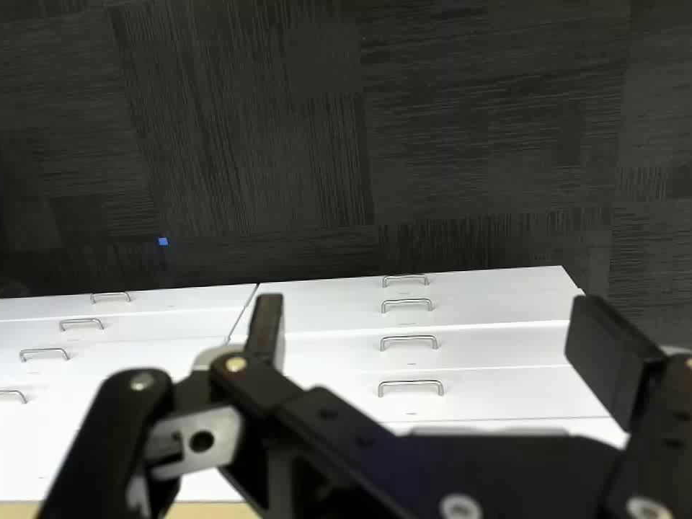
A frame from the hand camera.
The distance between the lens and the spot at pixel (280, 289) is 4.6 feet.
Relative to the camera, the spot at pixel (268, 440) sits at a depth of 0.3 feet.
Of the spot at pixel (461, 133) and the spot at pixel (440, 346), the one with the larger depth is the spot at pixel (461, 133).
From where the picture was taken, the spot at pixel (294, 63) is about 4.3 feet away.
